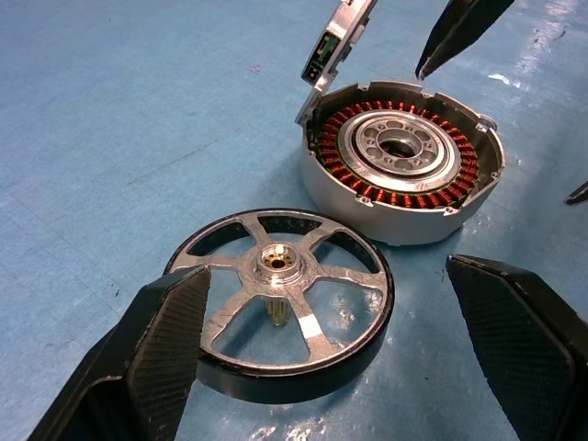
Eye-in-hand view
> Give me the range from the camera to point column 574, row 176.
~214 mm
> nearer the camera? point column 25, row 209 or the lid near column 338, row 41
The lid near column 338, row 41
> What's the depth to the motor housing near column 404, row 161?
~167 mm
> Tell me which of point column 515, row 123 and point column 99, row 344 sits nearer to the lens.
Point column 99, row 344
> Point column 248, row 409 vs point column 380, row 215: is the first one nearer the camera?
Yep
